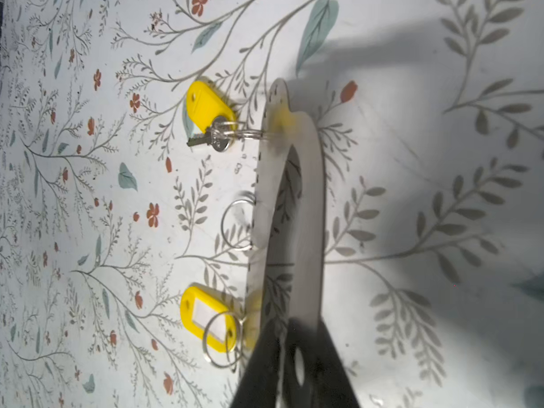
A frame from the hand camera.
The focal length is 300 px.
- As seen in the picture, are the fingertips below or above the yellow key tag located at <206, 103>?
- Below
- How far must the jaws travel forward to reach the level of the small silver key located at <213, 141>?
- 3.7 in
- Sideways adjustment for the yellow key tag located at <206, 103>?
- 1.9 in to the left
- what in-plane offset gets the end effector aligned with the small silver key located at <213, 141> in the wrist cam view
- 1.7 in to the left and 0.9 in up
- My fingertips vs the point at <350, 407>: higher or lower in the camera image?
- Higher
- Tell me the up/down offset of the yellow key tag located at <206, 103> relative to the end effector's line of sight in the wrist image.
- 1.6 in up
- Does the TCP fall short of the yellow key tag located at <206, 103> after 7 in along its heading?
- No
